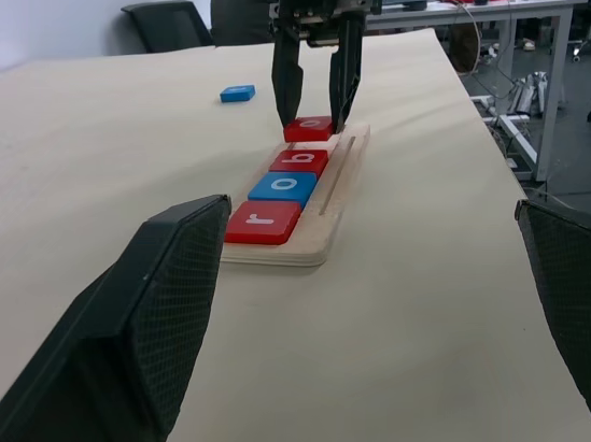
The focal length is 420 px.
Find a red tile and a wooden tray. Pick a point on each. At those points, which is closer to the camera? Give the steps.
Red tile: pixel (312, 161), depth ≈ 25.3 cm
Wooden tray: pixel (307, 248), depth ≈ 18.2 cm
Comparison: 18.2 < 25.3
Closer to the camera: wooden tray
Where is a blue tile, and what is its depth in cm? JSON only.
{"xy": [287, 186], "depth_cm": 22.8}
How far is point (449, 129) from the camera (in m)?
0.307
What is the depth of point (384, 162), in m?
0.266
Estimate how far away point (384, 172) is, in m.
0.257
